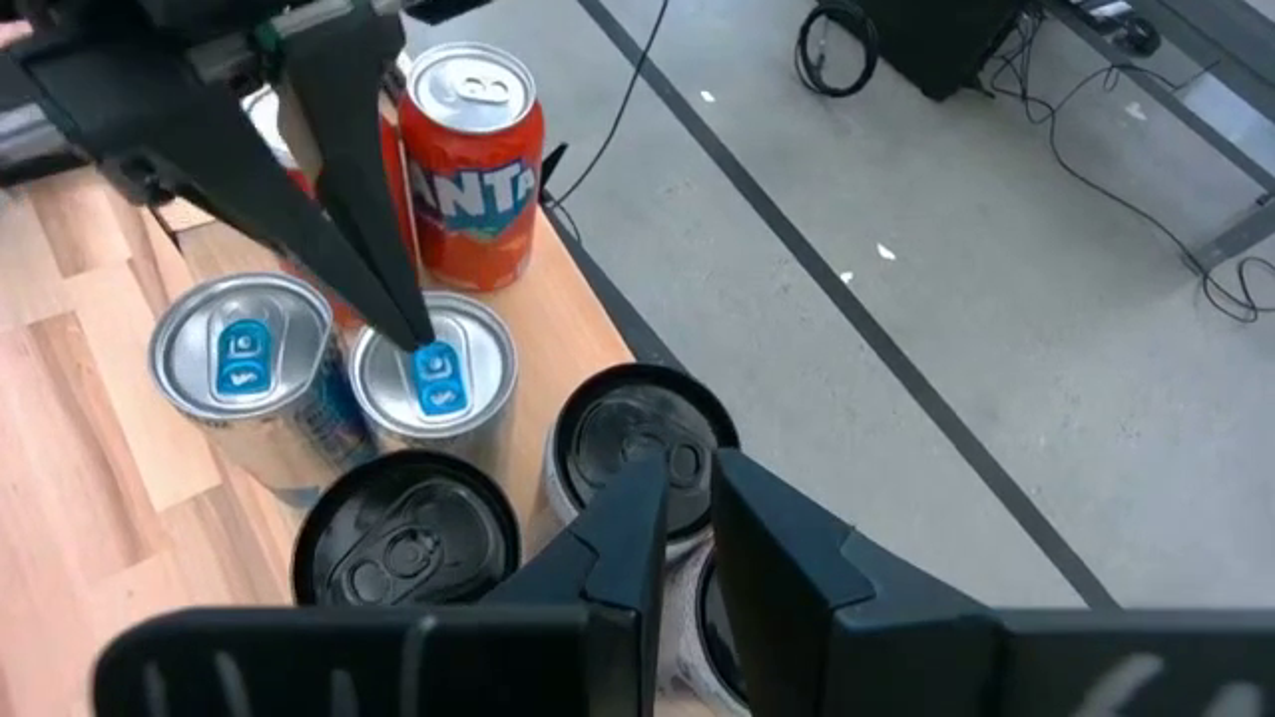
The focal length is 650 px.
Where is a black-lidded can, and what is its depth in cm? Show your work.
Location: (409, 530)
Opposite edges: (303, 527), (516, 527)
Size in the image = 516 - 303 = 213 px
Actual size ≈ 5.2 cm
Depth = focal length · actual size / size in the image = 650 · 5.2 / 213 = 15.9 cm
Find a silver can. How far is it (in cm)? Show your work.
Location: (246, 357)
Opposite edges: (206, 432), (333, 333)
Size in the image = √((333 - 206)² + (432 - 333)²) = 161 px
Actual size ≈ 4.6 cm
Depth = focal length · actual size / size in the image = 650 · 4.6 / 161 = 18.6 cm
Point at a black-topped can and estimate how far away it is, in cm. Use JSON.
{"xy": [644, 411], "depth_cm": 19.1}
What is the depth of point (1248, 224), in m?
2.052
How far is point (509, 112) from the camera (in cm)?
27.8
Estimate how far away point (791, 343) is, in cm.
162.6
